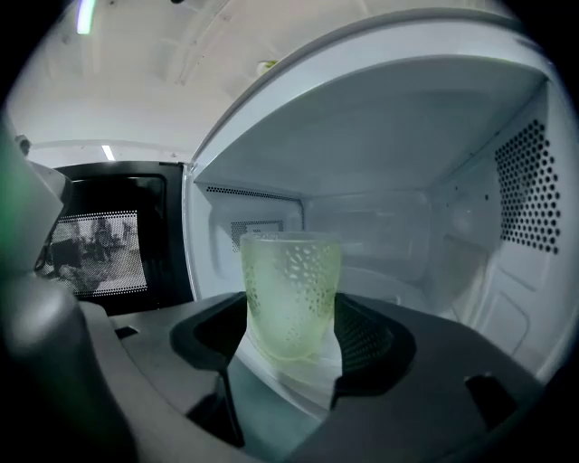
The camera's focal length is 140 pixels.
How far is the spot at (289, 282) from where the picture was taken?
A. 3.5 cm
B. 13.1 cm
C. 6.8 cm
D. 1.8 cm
C
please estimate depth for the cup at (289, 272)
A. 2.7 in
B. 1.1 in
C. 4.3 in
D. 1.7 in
A
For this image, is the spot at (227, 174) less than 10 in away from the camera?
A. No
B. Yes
B
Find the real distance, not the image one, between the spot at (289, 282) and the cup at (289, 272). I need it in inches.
0.2 in.
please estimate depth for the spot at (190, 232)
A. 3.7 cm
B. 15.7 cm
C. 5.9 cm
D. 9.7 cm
B
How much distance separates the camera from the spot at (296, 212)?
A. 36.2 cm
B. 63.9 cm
A
